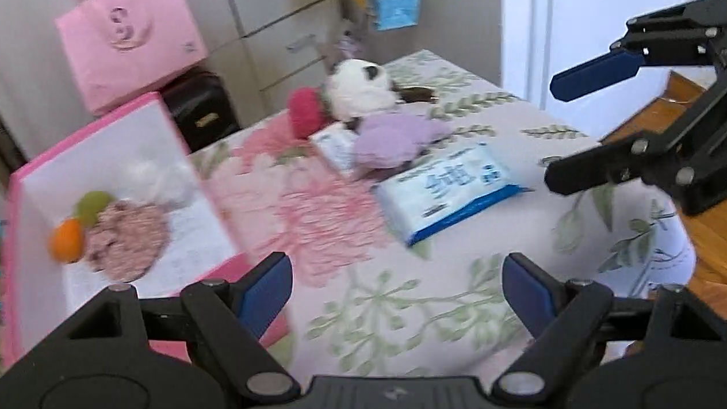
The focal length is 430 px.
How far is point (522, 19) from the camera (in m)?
0.850
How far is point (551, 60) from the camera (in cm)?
97.4
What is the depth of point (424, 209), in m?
0.378
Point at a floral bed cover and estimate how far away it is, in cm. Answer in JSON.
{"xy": [423, 299], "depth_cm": 32.8}
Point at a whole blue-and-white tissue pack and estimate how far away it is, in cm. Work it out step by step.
Pixel: (448, 190)
Edges: (386, 218), (498, 163)
Size in pixels = √((498 − 386)² + (218 − 163)²) = 125 px
Actual size ≈ 11.8 cm
Depth = focal length × actual size / size in pixels = 430 × 11.8 / 125 = 40.6 cm
